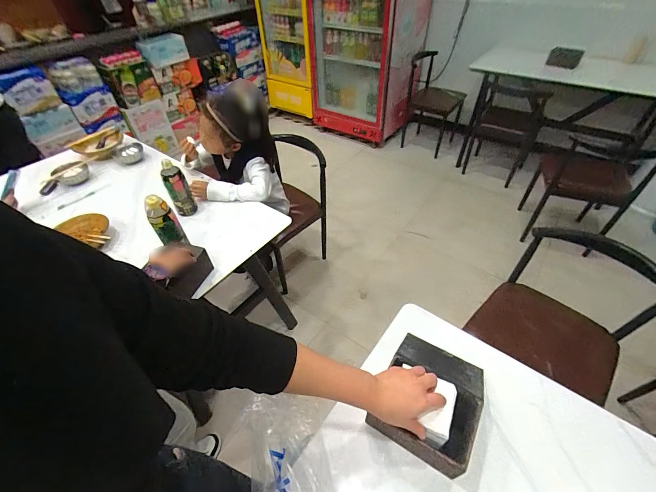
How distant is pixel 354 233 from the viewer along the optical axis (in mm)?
1823

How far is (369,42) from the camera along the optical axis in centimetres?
235.9

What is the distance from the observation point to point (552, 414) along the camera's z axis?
568 millimetres

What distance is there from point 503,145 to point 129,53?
2660 mm

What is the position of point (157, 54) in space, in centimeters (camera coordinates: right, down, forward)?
(-123.6, -138.7, 218.5)

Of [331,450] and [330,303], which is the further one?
[330,303]

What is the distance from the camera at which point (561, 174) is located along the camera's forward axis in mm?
1508

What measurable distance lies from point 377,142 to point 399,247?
1.080m

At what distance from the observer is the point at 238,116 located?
1188mm

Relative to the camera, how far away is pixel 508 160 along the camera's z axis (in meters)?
2.172

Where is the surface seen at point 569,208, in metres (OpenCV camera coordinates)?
(1.323, -0.204, 1.652)

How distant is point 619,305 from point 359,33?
2.412 meters

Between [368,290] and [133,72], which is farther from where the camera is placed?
[133,72]

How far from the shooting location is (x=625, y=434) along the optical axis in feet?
1.730

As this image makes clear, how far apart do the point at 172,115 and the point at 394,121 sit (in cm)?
173.4

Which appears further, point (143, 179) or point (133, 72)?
point (133, 72)

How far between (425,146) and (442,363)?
2147mm

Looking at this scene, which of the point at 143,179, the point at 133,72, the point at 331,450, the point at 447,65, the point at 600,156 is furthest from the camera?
the point at 447,65

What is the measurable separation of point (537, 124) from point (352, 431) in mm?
2321

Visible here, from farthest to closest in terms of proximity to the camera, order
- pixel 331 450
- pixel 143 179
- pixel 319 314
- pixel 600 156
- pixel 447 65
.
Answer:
pixel 447 65, pixel 600 156, pixel 319 314, pixel 143 179, pixel 331 450

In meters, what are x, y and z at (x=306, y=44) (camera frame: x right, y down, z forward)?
(-0.166, -1.558, 2.330)

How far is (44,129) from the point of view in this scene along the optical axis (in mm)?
1753

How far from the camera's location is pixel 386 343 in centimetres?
67.0
